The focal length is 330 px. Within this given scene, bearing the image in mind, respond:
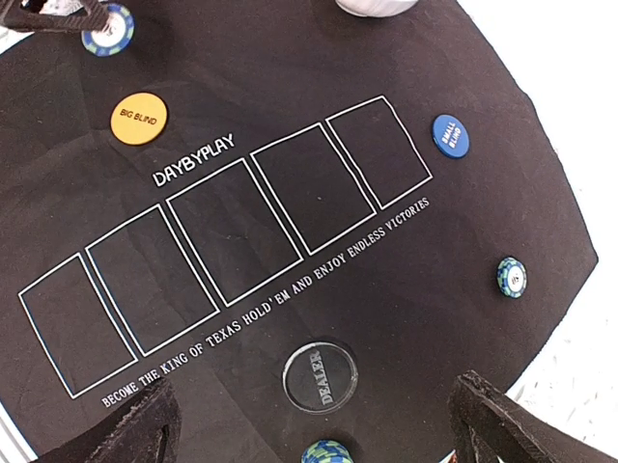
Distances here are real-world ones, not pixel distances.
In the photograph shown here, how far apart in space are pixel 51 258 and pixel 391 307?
0.287m

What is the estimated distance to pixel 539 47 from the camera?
34.8 cm

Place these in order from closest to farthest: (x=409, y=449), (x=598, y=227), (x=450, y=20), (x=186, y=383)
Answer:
(x=186, y=383) → (x=409, y=449) → (x=450, y=20) → (x=598, y=227)

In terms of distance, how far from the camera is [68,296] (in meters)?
0.204

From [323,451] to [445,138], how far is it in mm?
318

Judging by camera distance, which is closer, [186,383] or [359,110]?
[186,383]

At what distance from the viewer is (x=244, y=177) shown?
0.843 feet

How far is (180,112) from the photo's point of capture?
25.0 centimetres

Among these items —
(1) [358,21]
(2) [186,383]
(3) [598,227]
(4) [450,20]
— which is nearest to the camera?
(2) [186,383]

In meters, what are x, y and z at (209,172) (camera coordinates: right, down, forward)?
(-0.080, -0.046, 0.250)

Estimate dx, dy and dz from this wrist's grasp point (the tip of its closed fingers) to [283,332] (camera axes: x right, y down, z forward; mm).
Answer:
(-22, 27, 153)

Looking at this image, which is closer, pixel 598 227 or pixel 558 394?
pixel 558 394

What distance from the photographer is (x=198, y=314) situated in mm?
231

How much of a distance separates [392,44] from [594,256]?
0.433 meters

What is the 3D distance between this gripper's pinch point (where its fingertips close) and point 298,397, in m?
0.167

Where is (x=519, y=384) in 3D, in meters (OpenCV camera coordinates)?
(0.247, 0.182, 0.304)

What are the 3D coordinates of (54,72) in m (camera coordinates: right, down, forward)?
(-0.243, -0.149, 0.221)

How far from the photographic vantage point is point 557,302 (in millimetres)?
338

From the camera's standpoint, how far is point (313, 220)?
26.6cm

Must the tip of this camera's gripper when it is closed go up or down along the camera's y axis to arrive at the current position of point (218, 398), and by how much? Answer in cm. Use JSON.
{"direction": "down", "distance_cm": 7.8}

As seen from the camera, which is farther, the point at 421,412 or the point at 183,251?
the point at 421,412

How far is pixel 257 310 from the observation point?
24.4 cm

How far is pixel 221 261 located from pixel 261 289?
37 mm

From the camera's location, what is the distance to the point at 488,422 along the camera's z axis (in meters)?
0.072

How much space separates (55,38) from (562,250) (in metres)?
0.650

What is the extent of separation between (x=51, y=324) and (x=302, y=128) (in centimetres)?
26.8

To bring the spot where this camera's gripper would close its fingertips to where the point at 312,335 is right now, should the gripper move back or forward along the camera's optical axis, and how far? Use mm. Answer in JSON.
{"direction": "forward", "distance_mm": 159}
